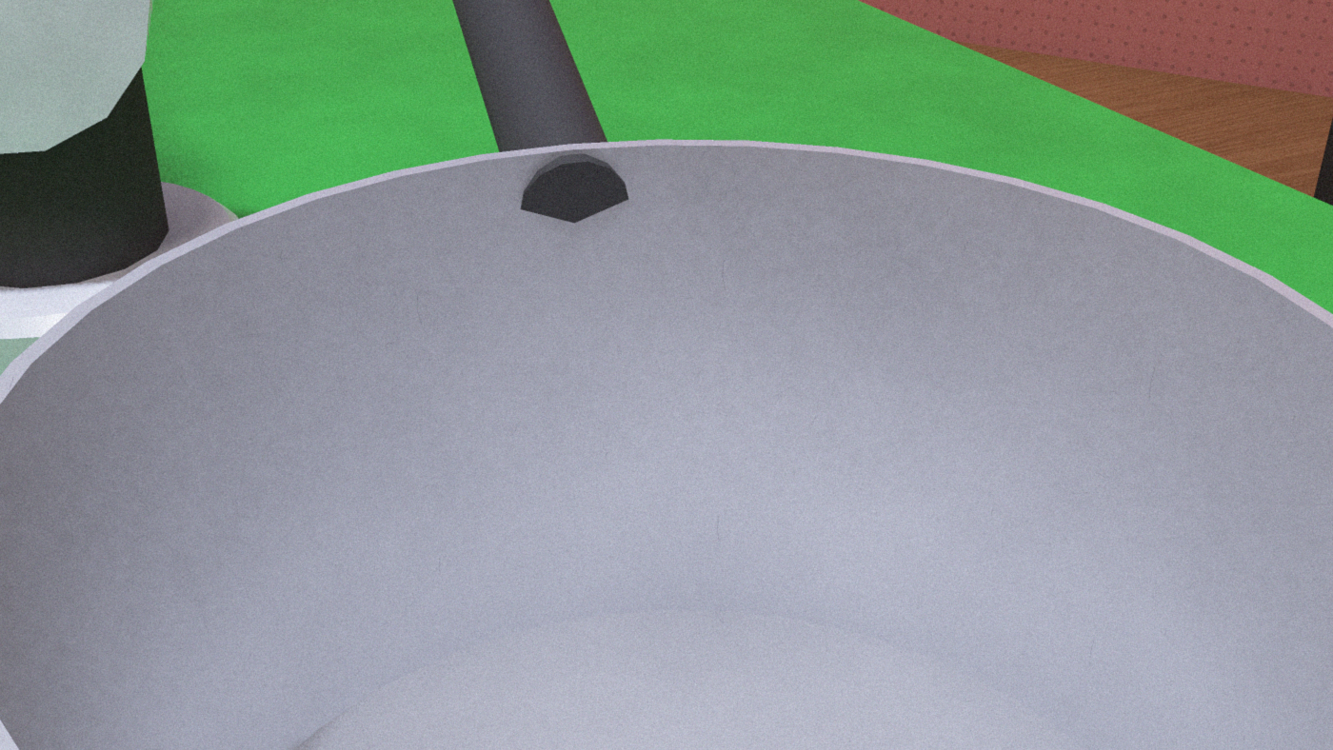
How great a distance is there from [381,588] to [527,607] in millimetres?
38

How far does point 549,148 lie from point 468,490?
0.07 m

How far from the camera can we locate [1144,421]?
270mm

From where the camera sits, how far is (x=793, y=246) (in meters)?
0.30

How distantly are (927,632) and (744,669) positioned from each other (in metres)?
0.04

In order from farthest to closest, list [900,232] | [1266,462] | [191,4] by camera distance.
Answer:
[191,4]
[900,232]
[1266,462]

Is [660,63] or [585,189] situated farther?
[660,63]

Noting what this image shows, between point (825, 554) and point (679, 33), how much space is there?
0.46m

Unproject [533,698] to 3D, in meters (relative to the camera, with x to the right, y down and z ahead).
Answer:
(-0.028, 0.068, 0.317)

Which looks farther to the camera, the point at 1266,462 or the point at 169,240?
the point at 169,240

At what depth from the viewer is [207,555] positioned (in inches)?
10.50

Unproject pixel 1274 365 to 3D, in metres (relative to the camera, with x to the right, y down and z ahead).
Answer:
(0.097, -0.002, 0.240)

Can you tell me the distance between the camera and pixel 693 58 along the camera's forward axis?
27.67 inches

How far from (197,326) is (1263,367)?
0.17 metres

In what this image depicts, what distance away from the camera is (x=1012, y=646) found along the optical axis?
1.028 ft

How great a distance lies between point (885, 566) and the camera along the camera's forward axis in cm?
32.5

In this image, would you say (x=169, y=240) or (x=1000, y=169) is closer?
(x=169, y=240)

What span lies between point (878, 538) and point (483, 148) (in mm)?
327

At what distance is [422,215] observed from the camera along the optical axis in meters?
0.28

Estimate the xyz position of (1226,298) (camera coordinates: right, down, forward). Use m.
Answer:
(0.092, -0.013, 0.248)

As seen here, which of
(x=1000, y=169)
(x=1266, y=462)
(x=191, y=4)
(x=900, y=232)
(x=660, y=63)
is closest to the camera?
(x=1266, y=462)

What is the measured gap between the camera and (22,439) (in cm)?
21.1

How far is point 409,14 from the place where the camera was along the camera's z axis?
76.0 centimetres
